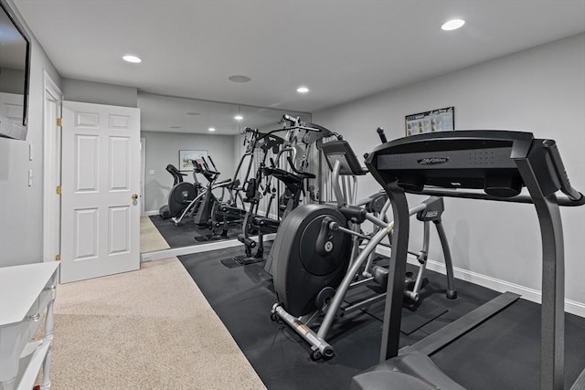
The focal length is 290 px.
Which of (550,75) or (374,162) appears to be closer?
(374,162)

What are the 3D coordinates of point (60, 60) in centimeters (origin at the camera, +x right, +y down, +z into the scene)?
(-232, -134, 288)

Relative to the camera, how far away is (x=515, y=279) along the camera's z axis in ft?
9.64

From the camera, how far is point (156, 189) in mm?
4477

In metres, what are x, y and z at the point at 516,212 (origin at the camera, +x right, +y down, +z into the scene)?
(2.26, 0.17, 2.90)

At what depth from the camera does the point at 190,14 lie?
82.1 inches

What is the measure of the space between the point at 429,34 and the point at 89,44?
2940 mm

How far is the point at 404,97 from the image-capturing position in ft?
12.8

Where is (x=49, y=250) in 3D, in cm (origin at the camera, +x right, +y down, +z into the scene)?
(-264, 61, 313)

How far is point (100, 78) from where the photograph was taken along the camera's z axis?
11.1 ft

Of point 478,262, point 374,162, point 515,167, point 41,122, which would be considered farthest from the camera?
point 478,262

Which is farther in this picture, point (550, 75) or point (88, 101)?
point (88, 101)

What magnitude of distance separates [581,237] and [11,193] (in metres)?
4.51

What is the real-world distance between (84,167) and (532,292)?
500 centimetres

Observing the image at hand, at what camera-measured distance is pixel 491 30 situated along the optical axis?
2371 mm

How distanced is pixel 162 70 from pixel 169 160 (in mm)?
1639

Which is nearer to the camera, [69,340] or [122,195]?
[69,340]

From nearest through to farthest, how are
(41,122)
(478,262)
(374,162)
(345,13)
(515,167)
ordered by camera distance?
(515,167) → (374,162) → (345,13) → (41,122) → (478,262)

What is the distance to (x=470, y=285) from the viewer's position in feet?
10.5

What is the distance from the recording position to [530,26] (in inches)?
91.1

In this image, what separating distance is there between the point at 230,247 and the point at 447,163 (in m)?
4.13

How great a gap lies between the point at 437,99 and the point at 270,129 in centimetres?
293

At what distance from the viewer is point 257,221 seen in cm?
391
